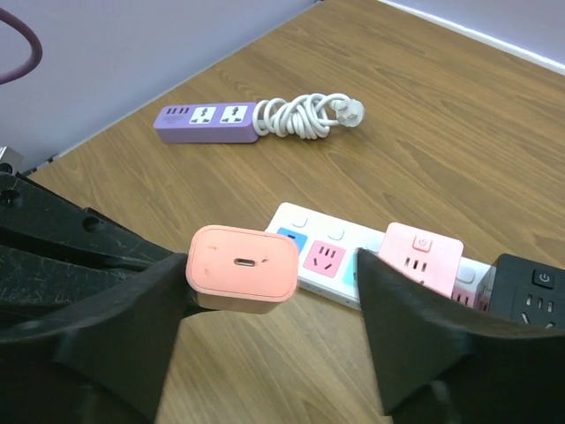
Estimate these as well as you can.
Question: Would the black cube adapter at 526,289 have to move rightward in the picture to reach its centre?
Options: yes | no
Answer: no

Question: From the camera's view, which of the two is not the leftmost: the white power strip at 334,238 or the black cube adapter at 526,289?
Options: the black cube adapter | the white power strip
Answer: the black cube adapter

Question: In a camera coordinate system whose z axis points into the scene, would the black cube adapter at 526,289 sit at a lower z than the white power strip at 334,238?
Options: yes | no
Answer: yes

